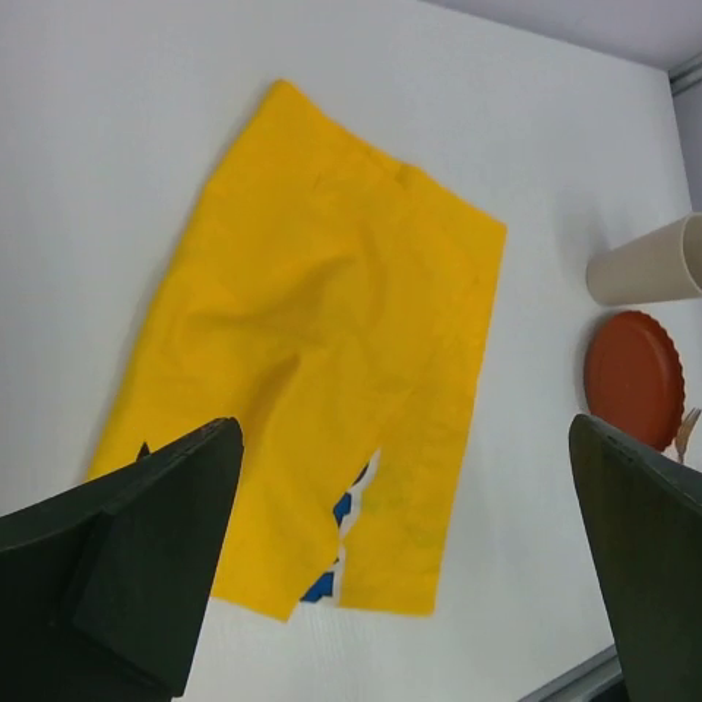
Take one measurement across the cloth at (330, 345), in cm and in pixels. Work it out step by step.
True size ≈ 39.8 cm
Opposite edges: (238, 601), (397, 161)
Size in the image = sqrt((397 - 238)^2 + (601 - 161)^2) = 468 px
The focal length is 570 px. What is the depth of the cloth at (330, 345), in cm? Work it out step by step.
Depth = focal length * true size / size in the image = 570 * 39.8 / 468 = 48.5 cm
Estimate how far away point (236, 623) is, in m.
0.414
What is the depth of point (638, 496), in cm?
10.4
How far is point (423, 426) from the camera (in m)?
0.518
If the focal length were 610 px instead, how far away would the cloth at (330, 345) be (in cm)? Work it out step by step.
Depth = focal length * true size / size in the image = 610 * 39.8 / 468 = 51.9 cm
